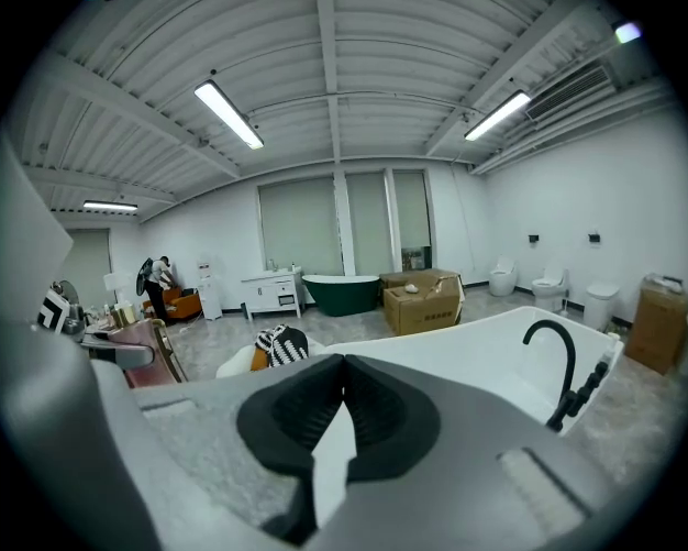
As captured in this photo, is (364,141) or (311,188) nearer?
(364,141)

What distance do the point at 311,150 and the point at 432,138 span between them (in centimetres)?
218.1

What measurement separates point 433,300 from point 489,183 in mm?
3482

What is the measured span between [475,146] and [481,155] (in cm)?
50.4

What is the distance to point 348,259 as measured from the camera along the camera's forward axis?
3.154 metres

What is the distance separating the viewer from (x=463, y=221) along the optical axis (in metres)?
3.033

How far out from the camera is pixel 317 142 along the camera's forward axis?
91.66 inches

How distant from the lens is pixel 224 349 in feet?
5.961

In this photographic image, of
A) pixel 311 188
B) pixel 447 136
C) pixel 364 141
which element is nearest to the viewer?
pixel 447 136

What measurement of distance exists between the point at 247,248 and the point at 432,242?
3.792 metres

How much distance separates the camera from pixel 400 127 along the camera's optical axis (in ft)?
6.725

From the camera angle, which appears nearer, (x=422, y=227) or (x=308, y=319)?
(x=308, y=319)

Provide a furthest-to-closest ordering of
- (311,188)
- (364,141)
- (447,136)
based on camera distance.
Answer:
(311,188), (364,141), (447,136)

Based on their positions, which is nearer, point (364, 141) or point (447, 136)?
point (447, 136)

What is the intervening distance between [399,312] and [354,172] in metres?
2.793

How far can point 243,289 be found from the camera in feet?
8.716

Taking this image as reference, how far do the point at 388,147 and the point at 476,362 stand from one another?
3492 mm

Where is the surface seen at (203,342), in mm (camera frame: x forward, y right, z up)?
(1962, -2099, -1009)

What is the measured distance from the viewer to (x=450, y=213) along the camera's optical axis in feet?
9.920

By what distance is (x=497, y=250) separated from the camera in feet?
9.657

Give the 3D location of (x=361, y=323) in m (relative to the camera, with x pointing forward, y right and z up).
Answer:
(2.326, 0.244, -0.696)

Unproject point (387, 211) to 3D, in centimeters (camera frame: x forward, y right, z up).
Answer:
(316.2, 87.3, 128.6)

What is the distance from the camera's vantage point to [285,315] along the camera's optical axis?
291.0 cm
